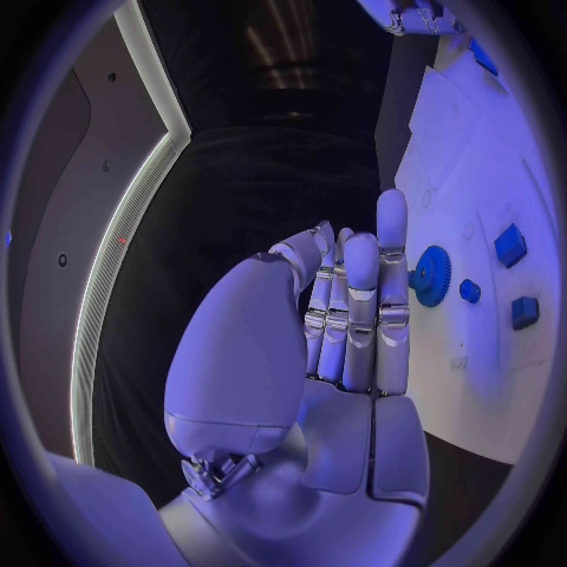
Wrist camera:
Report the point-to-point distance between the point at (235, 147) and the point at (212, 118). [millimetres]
569 millimeters
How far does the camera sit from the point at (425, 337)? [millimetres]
148 millimeters
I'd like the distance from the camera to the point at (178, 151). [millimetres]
1165 millimeters
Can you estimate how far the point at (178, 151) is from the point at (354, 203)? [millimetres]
1644 millimeters
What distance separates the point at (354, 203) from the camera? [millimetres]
653 millimeters
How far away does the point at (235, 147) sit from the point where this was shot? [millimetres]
948 millimeters
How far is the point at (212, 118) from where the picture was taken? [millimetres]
1084 millimeters
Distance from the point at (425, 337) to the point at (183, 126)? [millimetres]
2081 millimeters
